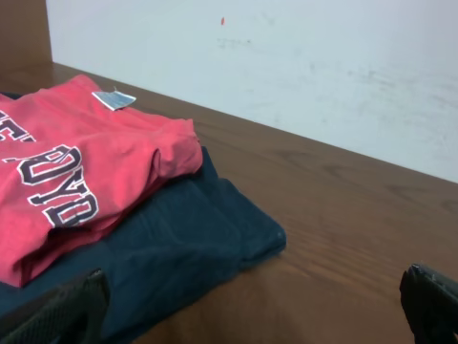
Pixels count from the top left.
Prompt: What's the approach distance from the fingertips to the red cloth at 59,161 in centimetres? Digits only.
Response: 13.2

Prompt: Which way is the red cloth at 59,161, left or right of the gripper jaws?
Response: left

